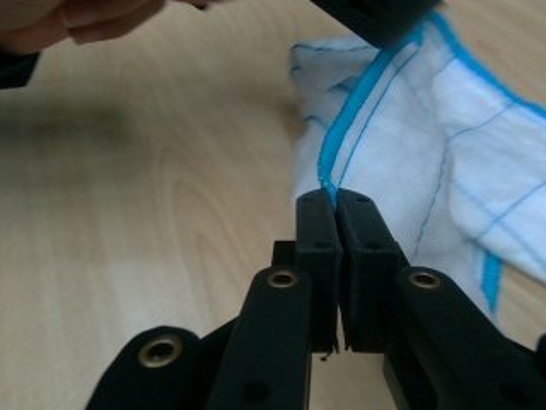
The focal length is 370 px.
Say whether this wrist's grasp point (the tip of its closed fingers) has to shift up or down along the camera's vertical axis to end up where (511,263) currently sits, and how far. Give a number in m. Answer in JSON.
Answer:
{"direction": "down", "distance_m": 0.020}

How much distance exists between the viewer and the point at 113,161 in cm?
22.8

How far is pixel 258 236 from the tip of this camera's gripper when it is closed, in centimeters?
8.0

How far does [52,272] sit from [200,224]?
7.7cm

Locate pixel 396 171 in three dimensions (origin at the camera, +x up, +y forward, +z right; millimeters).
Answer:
(12, 127, 43)

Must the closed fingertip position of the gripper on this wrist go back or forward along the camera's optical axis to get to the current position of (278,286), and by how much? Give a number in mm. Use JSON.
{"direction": "back", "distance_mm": 46}

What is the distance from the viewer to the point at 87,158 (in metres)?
0.233

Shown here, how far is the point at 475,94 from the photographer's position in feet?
0.715

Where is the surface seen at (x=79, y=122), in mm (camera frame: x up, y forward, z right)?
(55, 252, -128)

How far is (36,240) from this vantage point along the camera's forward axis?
0.667 feet

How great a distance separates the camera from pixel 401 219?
123 millimetres

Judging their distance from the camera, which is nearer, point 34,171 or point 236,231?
point 236,231

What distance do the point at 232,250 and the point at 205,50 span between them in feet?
0.561

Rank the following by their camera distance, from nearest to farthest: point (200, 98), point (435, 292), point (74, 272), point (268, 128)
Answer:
1. point (435, 292)
2. point (74, 272)
3. point (268, 128)
4. point (200, 98)

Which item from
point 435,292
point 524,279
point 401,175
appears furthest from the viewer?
point 524,279

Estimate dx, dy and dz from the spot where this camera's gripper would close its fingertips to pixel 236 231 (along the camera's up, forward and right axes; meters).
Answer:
(-0.007, 0.079, -0.034)

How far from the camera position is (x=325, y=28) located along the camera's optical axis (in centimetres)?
27.9

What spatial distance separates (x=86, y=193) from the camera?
0.217m

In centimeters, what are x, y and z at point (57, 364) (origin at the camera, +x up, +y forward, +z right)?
(-6.9, 16.5, -9.3)

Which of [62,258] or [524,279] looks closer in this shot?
[524,279]

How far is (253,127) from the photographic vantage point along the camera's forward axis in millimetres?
230

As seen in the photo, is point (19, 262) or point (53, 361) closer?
point (53, 361)

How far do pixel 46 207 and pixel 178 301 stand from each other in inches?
4.01

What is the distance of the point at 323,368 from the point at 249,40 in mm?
235

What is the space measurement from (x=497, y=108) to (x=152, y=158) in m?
0.208

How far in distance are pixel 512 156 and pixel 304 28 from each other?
0.177 m

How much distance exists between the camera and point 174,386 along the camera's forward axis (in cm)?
4.8
